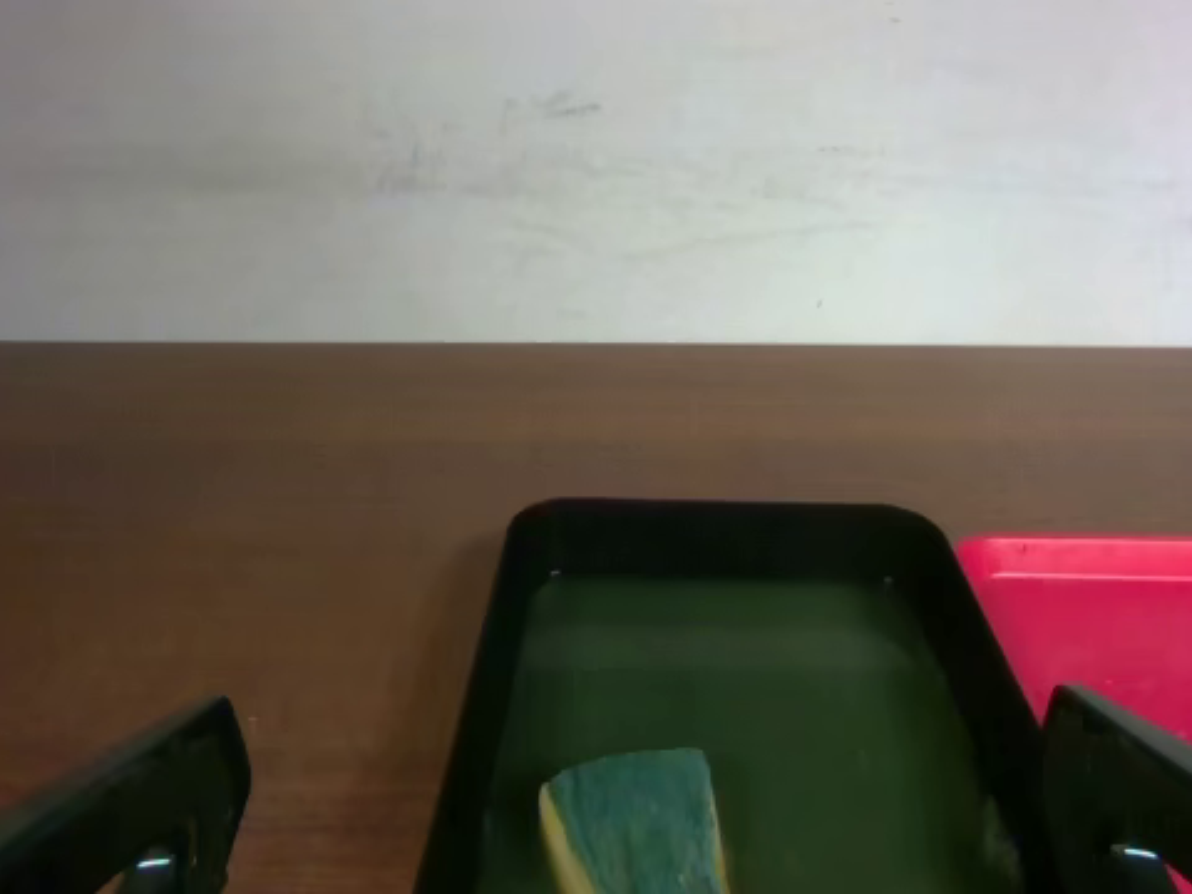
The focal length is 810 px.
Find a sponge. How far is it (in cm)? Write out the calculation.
Pixel: (627, 805)
Opposite edges: (543, 842), (716, 817)
Apparent span = sqrt((716 - 543)^2 + (842 - 817)^2) = 175 px
Real span ≈ 5.2 cm
Depth = focal length * real span / apparent span = 810 * 5.2 / 175 = 24.1 cm
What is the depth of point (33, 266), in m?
0.610
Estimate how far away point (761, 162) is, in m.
0.572
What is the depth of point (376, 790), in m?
0.280
